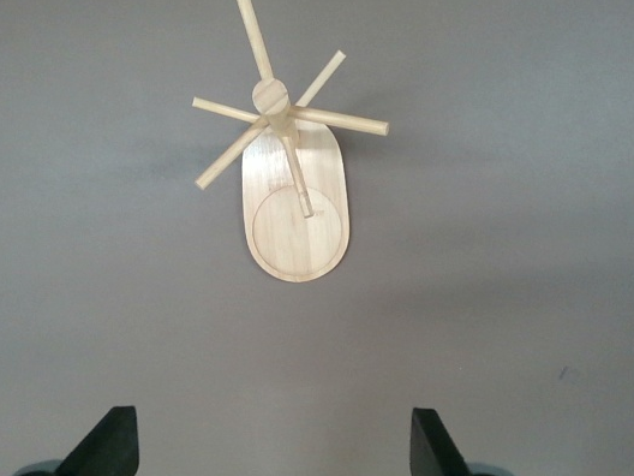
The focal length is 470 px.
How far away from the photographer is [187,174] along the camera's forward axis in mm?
619

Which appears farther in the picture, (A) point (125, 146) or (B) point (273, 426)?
(B) point (273, 426)

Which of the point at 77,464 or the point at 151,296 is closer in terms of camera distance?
the point at 77,464

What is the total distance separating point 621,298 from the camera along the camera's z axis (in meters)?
0.64

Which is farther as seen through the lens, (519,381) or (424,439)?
(519,381)

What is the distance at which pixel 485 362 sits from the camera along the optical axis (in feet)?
2.14

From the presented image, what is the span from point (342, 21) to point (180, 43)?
0.21 meters

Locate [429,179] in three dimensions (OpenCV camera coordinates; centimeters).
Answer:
(14.8, -7.6, 62.3)

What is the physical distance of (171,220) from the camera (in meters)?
0.62

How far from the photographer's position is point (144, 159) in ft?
2.02

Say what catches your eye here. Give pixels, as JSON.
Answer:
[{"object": "rack", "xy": [291, 171]}]

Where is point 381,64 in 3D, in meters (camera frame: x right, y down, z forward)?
(0.082, -0.221, 0.607)

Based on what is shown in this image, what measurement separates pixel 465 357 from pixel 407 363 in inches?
3.19

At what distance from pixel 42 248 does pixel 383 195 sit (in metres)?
0.47

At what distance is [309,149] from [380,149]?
93 millimetres

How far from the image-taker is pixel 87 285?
63.4cm

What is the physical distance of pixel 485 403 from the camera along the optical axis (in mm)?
658

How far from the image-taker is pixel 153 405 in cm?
65.4
